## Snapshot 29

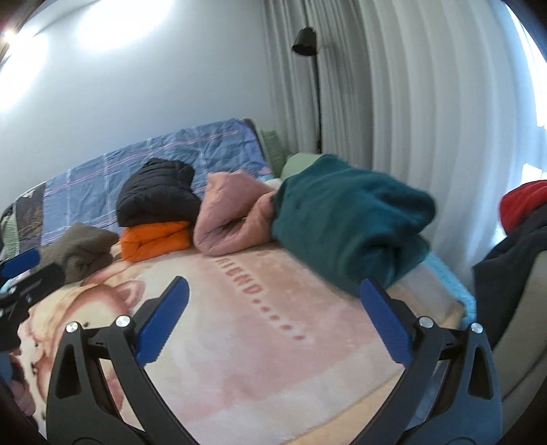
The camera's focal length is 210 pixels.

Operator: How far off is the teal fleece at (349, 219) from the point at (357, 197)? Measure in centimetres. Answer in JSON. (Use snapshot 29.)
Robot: {"answer_cm": 3.3}
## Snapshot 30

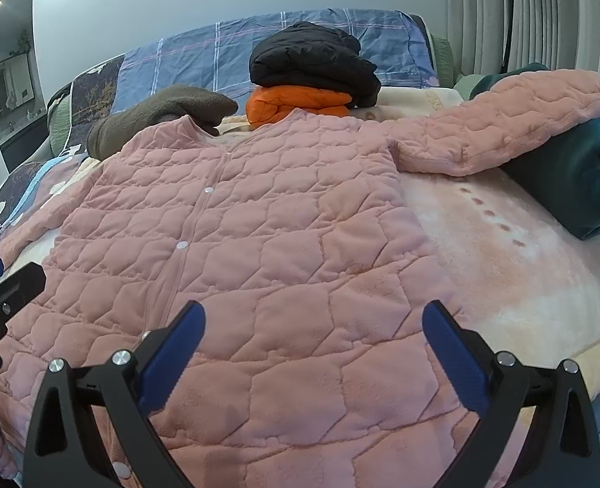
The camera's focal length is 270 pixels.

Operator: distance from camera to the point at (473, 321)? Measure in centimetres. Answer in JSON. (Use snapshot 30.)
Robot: {"answer_cm": 14.6}
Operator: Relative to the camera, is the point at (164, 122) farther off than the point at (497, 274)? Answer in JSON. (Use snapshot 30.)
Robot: {"answer": true}
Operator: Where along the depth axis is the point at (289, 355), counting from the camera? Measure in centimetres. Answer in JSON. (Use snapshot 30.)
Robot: {"answer_cm": 14.5}
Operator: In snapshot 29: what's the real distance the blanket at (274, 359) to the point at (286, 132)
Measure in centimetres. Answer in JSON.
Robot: {"answer_cm": 149.1}
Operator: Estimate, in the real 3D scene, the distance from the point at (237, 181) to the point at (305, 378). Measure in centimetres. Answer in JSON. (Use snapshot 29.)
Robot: {"answer_cm": 42.2}
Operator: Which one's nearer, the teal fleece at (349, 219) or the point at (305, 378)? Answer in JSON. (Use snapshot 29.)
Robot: {"answer": "point at (305, 378)"}
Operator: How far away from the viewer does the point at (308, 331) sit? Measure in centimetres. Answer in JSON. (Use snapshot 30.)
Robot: {"answer_cm": 15.5}
